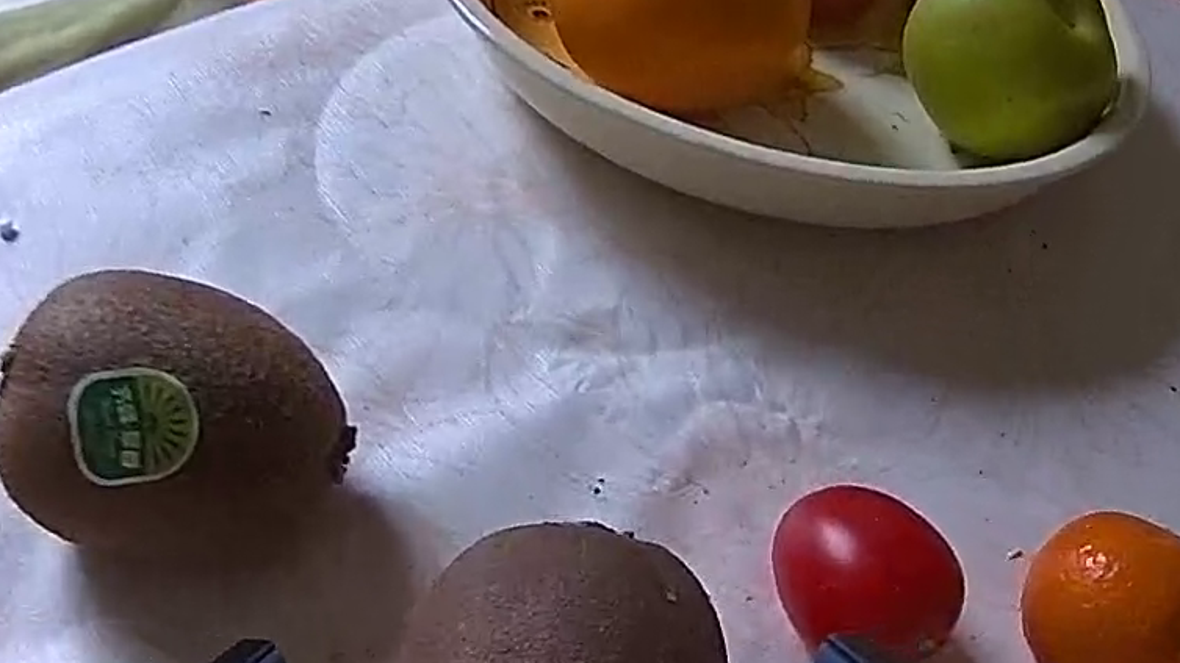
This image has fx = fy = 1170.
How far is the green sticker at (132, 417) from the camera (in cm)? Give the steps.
True size ≈ 1.8 cm
Edges: (127, 369), (141, 483)
Size in pixels = sqrt((141 - 127)^2 + (483 - 369)^2) = 115 px
Depth = focal length * true size / size in pixels = 1170 * 1.8 / 115 = 18.3 cm
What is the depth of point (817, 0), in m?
0.303
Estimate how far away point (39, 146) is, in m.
0.269
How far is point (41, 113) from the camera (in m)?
0.278
